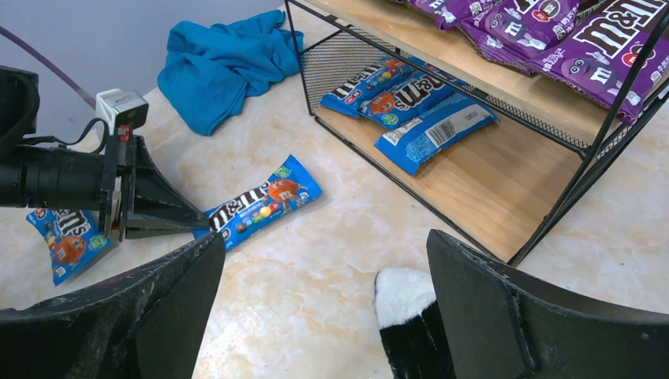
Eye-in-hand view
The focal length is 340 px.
| the blue bag seen at x=458, y=116 left/right of gripper | right |
| the purple candy bag seen at x=588, y=62 left/right of gripper | right |
| jaw tips to the blue bag seen at x=458, y=116 forward along the tool axis (millimetres) | 221 |
| fingertip plane to the purple candy bag seen at x=588, y=62 (millimetres) | 89 |
